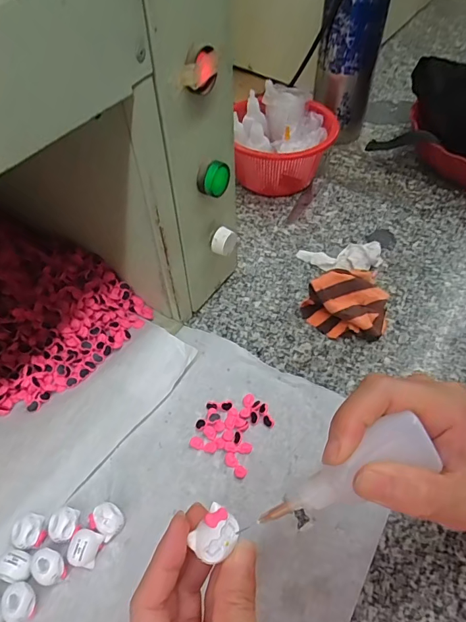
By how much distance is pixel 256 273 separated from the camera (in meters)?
0.505

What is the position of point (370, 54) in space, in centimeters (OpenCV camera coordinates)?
(17.8, -32.5, 60.1)

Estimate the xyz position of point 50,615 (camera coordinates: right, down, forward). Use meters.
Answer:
(-0.132, 0.220, 0.278)

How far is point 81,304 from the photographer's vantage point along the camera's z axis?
0.419m

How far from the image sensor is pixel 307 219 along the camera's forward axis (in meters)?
0.569

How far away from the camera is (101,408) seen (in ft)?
1.213

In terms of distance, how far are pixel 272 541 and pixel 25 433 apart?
22.4 cm

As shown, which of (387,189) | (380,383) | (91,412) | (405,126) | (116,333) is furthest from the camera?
(405,126)

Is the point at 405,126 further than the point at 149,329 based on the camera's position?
Yes

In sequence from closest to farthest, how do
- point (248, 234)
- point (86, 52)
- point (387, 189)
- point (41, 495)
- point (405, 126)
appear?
1. point (86, 52)
2. point (41, 495)
3. point (248, 234)
4. point (387, 189)
5. point (405, 126)

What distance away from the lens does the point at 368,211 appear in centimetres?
57.9

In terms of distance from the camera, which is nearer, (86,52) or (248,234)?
(86,52)

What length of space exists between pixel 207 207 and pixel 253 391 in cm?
17.2

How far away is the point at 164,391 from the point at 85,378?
73mm

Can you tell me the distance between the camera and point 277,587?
0.285m

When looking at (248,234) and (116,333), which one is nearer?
(116,333)

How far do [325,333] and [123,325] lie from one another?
206 mm

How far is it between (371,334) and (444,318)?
88 millimetres

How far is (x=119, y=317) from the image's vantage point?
42.7cm

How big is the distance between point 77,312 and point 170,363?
10.5 cm

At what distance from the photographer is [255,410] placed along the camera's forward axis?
37.8 cm

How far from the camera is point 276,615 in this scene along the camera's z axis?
0.893 ft

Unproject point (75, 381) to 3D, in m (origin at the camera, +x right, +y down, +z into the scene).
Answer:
(-0.144, 0.067, 0.382)
